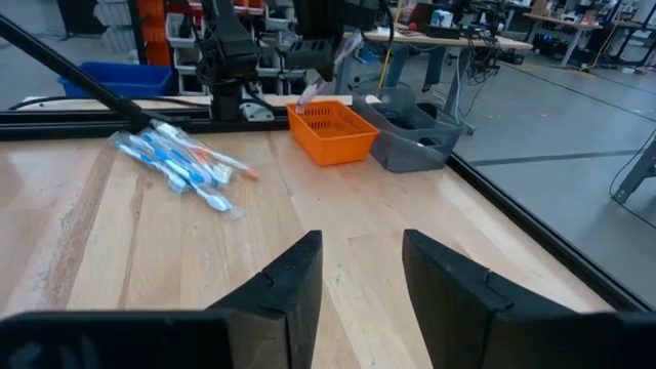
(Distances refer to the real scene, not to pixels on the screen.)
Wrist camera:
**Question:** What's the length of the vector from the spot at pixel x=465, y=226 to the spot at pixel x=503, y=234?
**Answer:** It's about 51 mm.

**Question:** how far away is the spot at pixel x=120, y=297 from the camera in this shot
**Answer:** It's 301 mm away.

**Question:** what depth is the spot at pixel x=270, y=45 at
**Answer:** Depth: 2111 mm.

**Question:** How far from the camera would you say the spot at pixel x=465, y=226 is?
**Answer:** Somewhere near 453 mm.

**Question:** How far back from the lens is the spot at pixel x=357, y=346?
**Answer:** About 290 mm from the camera.

